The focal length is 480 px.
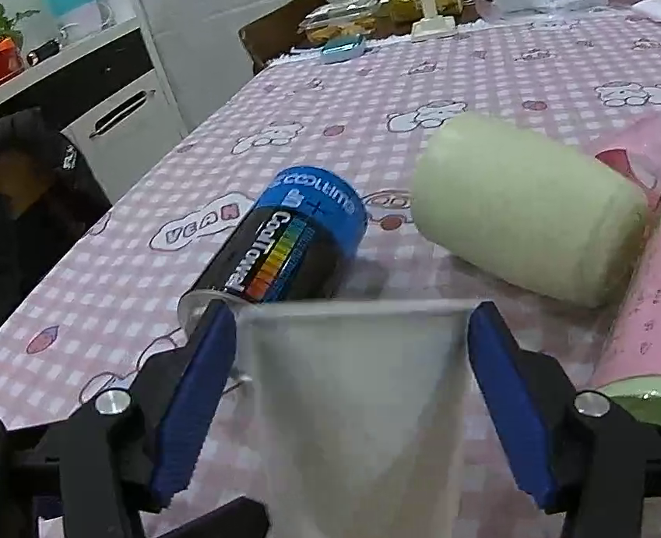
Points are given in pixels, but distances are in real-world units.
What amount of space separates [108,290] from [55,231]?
2.682 ft

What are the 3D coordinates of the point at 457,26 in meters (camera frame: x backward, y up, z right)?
(-0.680, 0.381, 0.203)

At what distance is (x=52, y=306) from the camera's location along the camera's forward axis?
35.4 centimetres

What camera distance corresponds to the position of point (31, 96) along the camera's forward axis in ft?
3.360

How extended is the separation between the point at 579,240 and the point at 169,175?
434mm

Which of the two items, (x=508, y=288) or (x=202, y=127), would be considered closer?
(x=508, y=288)

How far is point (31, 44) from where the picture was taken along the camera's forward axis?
120.5 cm

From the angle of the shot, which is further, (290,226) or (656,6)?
(656,6)

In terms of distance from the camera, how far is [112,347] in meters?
0.299

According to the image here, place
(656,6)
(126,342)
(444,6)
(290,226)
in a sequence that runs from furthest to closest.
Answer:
(444,6) > (656,6) > (126,342) > (290,226)

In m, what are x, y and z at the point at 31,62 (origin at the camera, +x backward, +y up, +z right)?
(-1.129, 0.566, -0.900)

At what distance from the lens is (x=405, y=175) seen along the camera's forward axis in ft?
1.215

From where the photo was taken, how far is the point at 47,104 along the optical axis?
1.078 metres

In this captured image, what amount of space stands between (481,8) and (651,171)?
704 mm

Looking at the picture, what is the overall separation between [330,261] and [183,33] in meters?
1.431

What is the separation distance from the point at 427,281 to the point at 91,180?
99.6 cm

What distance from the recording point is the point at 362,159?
413 millimetres

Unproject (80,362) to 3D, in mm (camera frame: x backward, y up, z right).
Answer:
(-293, -69, -168)

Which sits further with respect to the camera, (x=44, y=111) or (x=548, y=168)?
(x=44, y=111)

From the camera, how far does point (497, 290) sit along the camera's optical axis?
0.817ft

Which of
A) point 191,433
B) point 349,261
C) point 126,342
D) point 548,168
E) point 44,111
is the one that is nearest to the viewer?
point 191,433

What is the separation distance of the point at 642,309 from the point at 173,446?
0.146 metres

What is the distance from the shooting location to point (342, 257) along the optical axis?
0.859ft
